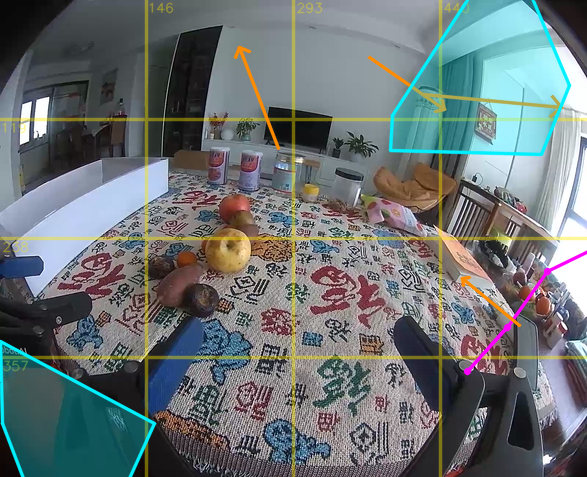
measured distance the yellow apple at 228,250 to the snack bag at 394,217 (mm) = 473
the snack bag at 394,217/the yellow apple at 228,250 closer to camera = yellow apple
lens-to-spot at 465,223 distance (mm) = 1763
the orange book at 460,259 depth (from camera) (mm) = 444
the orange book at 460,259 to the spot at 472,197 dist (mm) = 1996
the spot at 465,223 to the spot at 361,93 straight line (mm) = 2046
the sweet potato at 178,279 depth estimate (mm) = 239
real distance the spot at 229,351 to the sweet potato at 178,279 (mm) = 102
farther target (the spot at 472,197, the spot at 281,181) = spot at 472,197
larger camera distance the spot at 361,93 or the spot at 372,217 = spot at 361,93
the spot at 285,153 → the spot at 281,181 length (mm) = 86
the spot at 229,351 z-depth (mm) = 215
